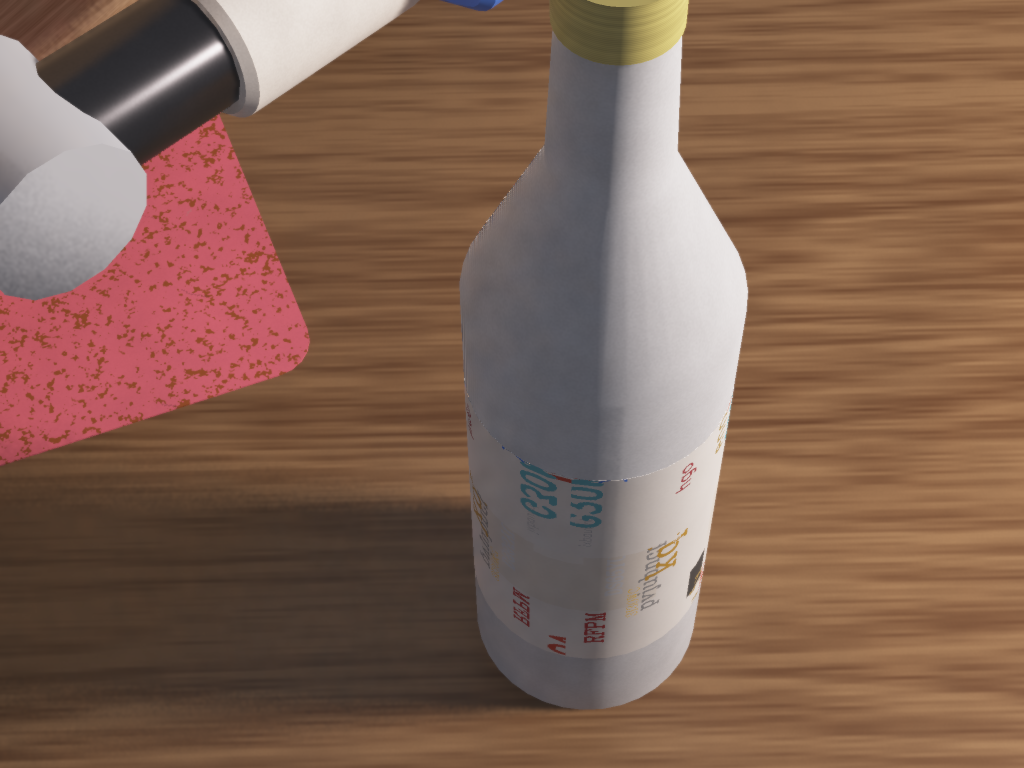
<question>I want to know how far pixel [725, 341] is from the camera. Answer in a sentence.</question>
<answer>The camera is separated from pixel [725, 341] by 0.459 metres.</answer>
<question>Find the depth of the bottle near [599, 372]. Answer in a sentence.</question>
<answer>Relative to the camera, the bottle near [599, 372] sits at a depth of 0.447 metres.</answer>
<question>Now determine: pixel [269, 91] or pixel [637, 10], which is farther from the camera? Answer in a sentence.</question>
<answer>Given pixel [269, 91] and pixel [637, 10], the farther one from the lens is pixel [269, 91].</answer>
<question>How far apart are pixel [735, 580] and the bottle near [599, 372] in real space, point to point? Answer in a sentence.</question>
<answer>The 3D distance between pixel [735, 580] and the bottle near [599, 372] comes to 0.208 metres.</answer>
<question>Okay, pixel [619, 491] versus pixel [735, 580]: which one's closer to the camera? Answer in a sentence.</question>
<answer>Between pixel [735, 580] and pixel [619, 491], the nearer to the camera turns out to be pixel [619, 491].</answer>
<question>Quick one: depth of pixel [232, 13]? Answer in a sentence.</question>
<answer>In camera coordinates, pixel [232, 13] has a depth of 0.536 metres.</answer>
